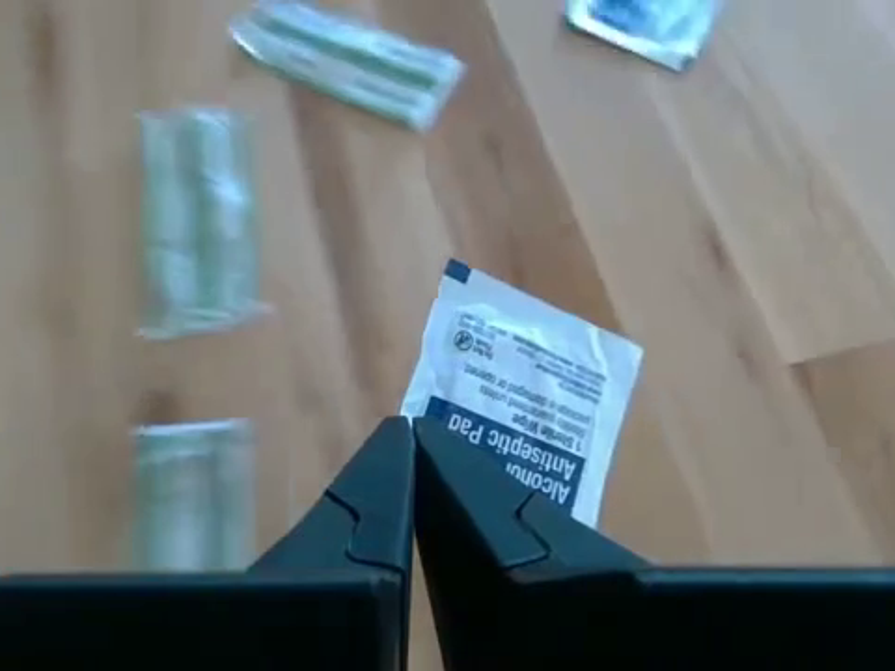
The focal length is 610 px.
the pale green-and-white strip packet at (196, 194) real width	4.3 cm.
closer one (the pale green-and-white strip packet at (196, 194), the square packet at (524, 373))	The square packet.
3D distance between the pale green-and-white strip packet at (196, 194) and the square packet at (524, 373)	13.4 cm.
